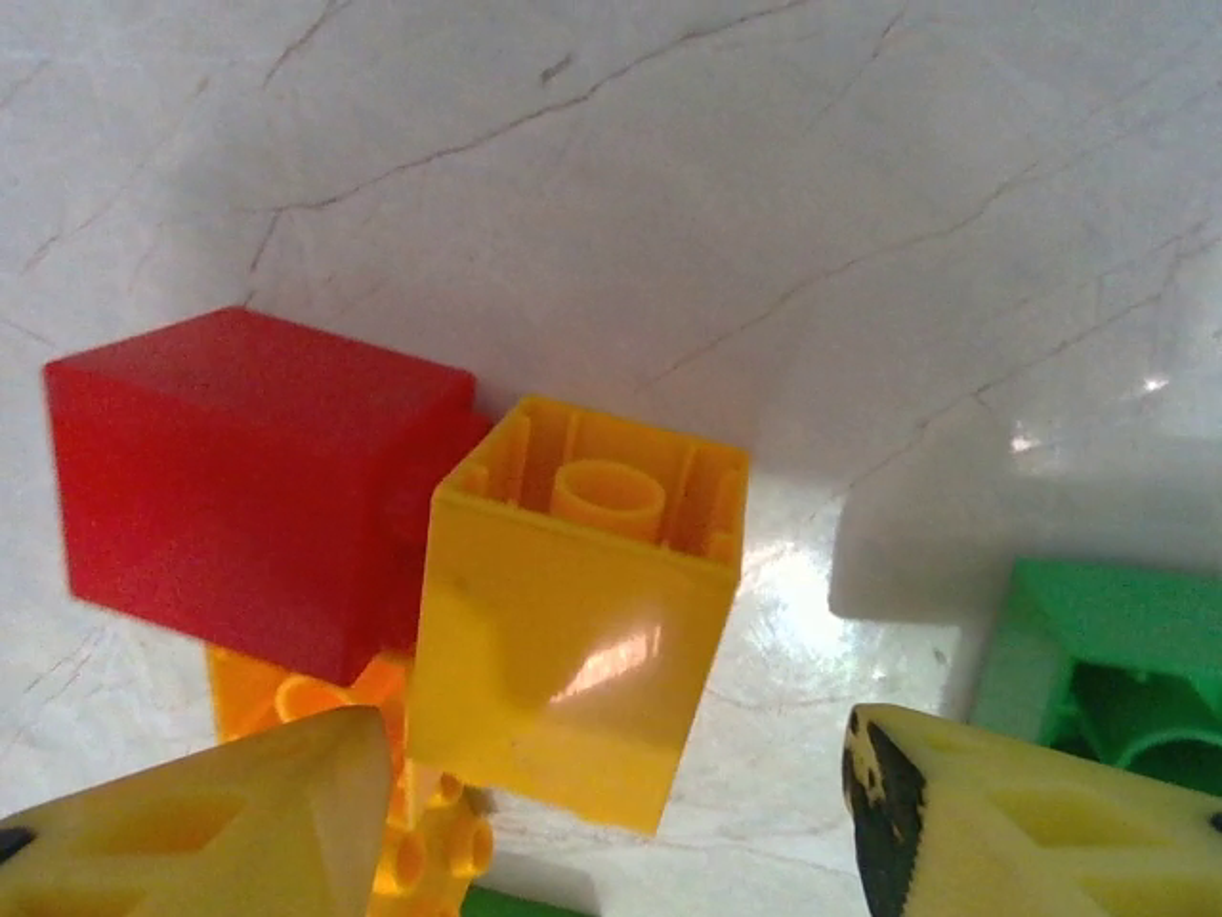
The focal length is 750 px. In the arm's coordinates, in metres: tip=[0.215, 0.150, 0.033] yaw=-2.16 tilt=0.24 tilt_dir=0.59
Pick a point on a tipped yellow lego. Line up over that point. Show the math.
Tipped yellow lego: at (573, 633)
Spot straight below the gripper: (614, 744)
Error right in the image ~ -0.004 m
Error up in the image ~ 0.019 m
Image right, in the arm's axes = (cos(yaw), sin(yaw)) = (cos(-2.16), sin(-2.16)) = (-0.556, -0.831)
Image up, in the arm's axes = (-sin(yaw), cos(yaw)) = (0.831, -0.556)
Move = error right * image right + error up * image up = -0.004 * (-0.556, -0.831) + 0.019 * (0.831, -0.556) = (0.018, -0.007) m
New position = tip + move = (0.215, 0.150) + (0.018, -0.007) = (0.233, 0.143) m
Distance to move = sqrt(0.018**2 + (-0.007)**2) = 0.019 m
Lined up to begin with (within 0.02 m)? 0.019 < 0.02, so yes
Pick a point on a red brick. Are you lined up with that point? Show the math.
Red brick: at (247, 476)
Spot straight below the gripper: (614, 744)
Error right in the image ~ -0.039 m
Error up in the image ~ 0.037 m
Image right, in the arm's axes = (cos(yaw), sin(yaw)) = (cos(-2.16), sin(-2.16)) = (-0.556, -0.831)
Image up, in the arm's axes = (-sin(yaw), cos(yaw)) = (0.831, -0.556)
Move = error right * image right + error up * image up = -0.039 * (-0.556, -0.831) + 0.037 * (0.831, -0.556) = (0.052, 0.012) m
New position = tip + move = (0.215, 0.150) + (0.052, 0.012) = (0.267, 0.162) m
Distance to move = sqrt(0.052**2 + 0.012**2) = 0.053 m
Lined up (within 0.02 m)? 0.053 >= 0.02, so no
